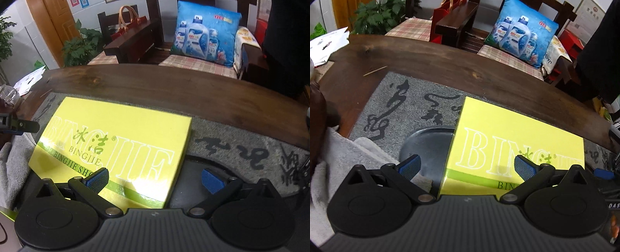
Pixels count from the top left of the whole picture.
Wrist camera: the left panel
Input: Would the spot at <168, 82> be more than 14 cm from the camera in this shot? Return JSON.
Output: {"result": true}
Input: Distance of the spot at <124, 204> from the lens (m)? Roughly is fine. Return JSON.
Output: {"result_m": 0.16}
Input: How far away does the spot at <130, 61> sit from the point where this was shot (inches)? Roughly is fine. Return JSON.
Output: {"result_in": 28}
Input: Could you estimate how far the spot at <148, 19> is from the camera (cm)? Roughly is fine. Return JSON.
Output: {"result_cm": 84}
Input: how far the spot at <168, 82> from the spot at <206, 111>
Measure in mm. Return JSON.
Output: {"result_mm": 113}
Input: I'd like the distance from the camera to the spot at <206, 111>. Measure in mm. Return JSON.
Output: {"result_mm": 248}
